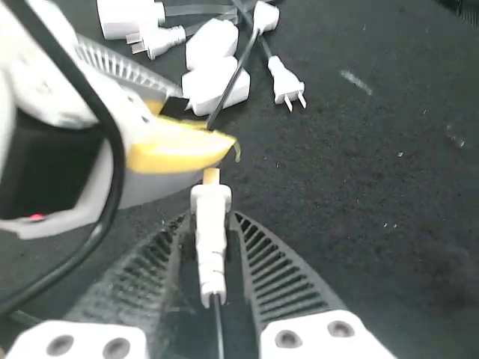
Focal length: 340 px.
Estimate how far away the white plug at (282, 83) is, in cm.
27.5
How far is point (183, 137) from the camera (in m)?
0.120
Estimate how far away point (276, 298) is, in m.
0.086
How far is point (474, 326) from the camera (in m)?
0.205
